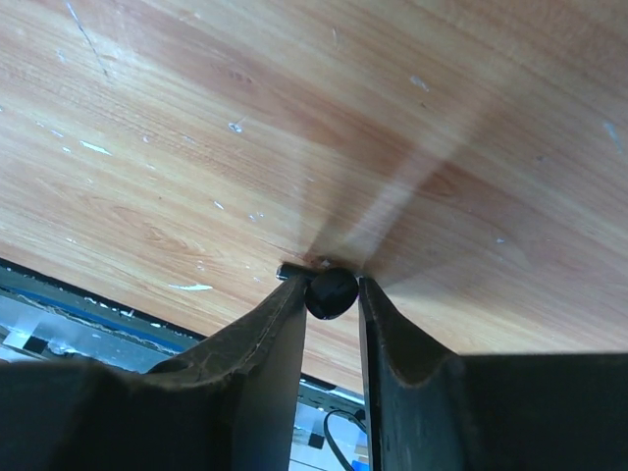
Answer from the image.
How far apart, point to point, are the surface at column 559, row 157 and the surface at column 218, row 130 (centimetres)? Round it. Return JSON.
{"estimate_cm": 7}

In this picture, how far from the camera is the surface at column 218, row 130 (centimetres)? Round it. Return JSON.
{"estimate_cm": 10}

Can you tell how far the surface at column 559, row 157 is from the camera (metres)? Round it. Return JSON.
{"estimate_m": 0.07}

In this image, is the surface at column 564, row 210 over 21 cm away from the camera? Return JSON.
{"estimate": false}

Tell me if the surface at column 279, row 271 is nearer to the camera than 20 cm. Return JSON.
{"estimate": true}

